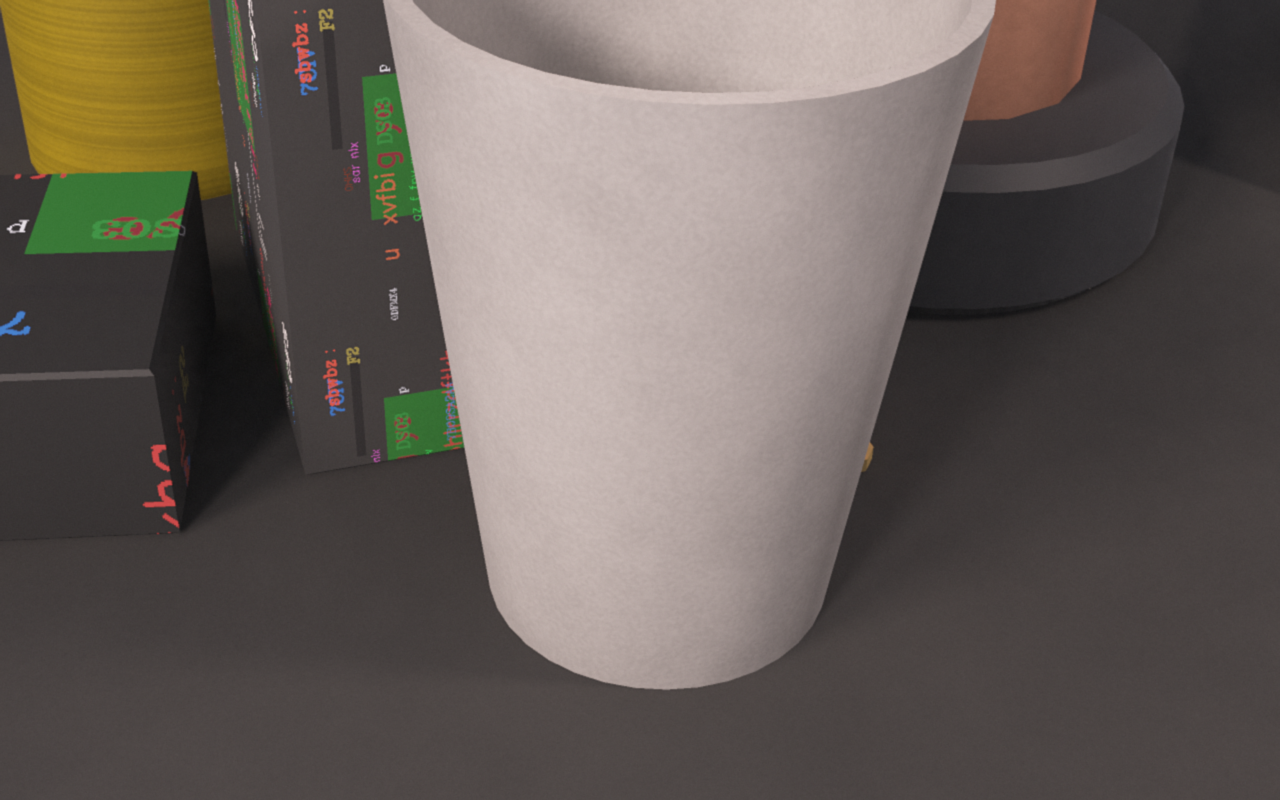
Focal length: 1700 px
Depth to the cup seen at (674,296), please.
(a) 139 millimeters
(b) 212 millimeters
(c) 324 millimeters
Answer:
(b) 212 millimeters
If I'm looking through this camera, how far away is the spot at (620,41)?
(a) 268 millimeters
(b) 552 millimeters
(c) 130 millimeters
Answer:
(a) 268 millimeters
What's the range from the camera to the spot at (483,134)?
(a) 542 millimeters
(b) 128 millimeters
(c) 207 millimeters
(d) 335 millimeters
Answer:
(c) 207 millimeters
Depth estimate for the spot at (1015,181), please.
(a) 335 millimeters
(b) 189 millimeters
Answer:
(a) 335 millimeters
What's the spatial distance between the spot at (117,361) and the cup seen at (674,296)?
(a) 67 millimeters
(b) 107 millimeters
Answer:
(b) 107 millimeters
